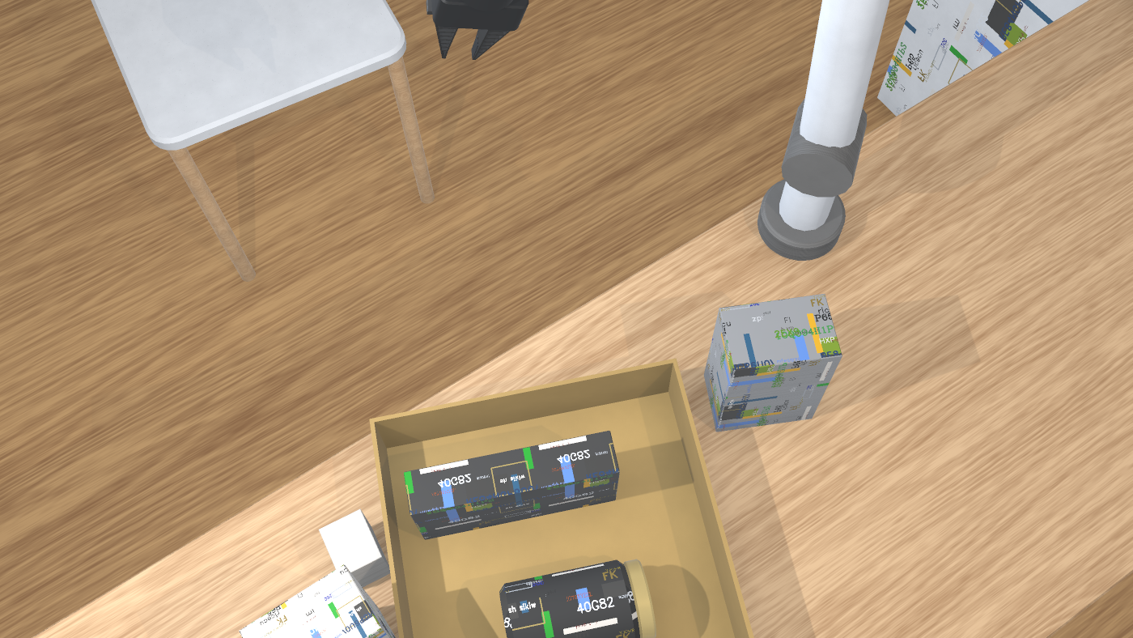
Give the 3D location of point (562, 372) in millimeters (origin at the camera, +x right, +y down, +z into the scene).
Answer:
(-4, 56, 1148)

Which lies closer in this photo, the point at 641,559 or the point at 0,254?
the point at 641,559

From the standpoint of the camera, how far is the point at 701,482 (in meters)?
1.041

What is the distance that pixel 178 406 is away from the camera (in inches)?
79.41

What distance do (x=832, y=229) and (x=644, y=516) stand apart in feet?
1.216

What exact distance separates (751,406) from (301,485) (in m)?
0.451

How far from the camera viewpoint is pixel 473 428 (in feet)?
3.648

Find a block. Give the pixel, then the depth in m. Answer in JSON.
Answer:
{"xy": [355, 547], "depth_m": 1.009}

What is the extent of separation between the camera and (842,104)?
989mm

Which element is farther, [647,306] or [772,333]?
[647,306]

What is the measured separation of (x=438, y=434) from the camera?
3.629ft

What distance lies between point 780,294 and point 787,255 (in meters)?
0.045

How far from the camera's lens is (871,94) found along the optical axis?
7.572ft

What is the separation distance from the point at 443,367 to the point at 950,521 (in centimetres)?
114.8

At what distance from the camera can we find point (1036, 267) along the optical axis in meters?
1.194

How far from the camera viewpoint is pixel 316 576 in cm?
105.7

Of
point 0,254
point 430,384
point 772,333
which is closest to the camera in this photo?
point 772,333

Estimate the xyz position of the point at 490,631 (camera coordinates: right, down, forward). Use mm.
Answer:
(-70, 291, 1027)
